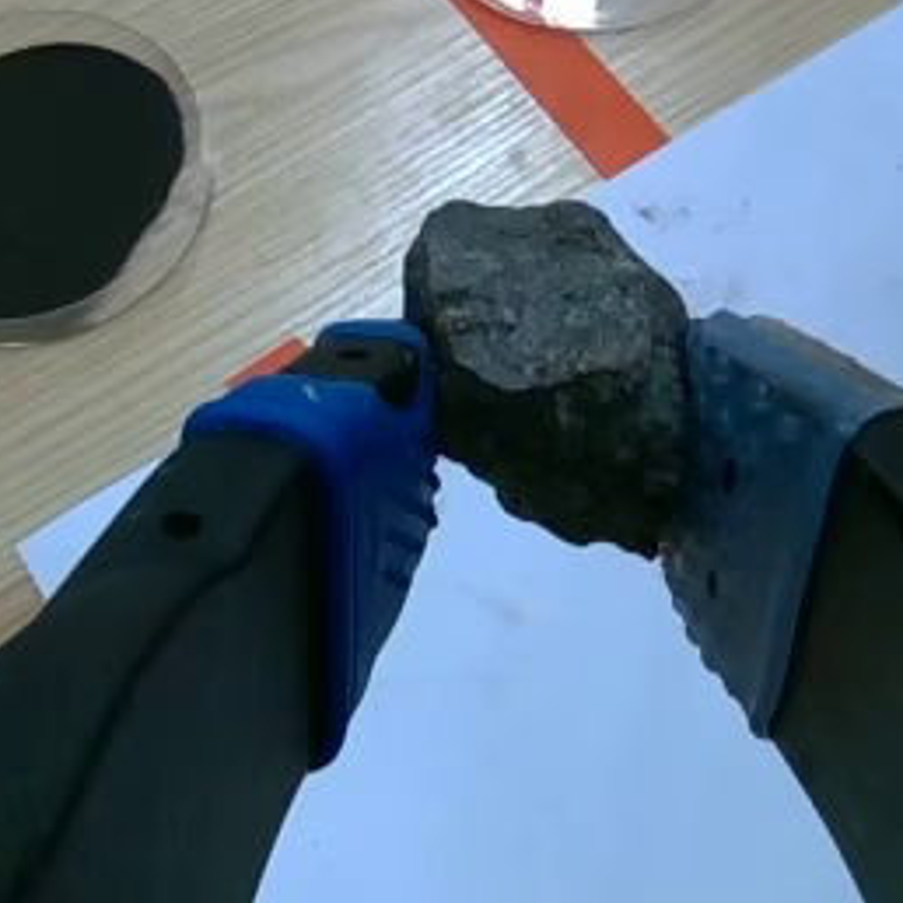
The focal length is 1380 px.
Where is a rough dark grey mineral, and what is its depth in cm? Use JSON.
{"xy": [554, 337], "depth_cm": 14.2}
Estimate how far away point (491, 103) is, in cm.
34.8
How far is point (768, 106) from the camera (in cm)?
34.3
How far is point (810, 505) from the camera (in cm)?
11.8
